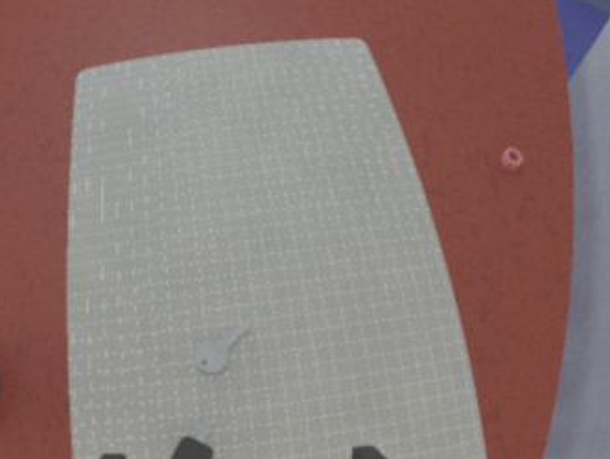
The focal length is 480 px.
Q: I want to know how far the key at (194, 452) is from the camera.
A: The estimated depth of the key at (194, 452) from the camera is 31.6 cm.
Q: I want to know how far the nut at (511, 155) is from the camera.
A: The estimated depth of the nut at (511, 155) from the camera is 47.5 cm.
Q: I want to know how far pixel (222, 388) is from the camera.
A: The estimated depth of pixel (222, 388) from the camera is 34.4 cm.
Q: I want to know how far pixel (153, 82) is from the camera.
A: The estimated depth of pixel (153, 82) from the camera is 47.4 cm.
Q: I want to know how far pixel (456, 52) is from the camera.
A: The estimated depth of pixel (456, 52) from the camera is 54.3 cm.
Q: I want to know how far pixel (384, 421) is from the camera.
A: The estimated depth of pixel (384, 421) from the camera is 34.6 cm.
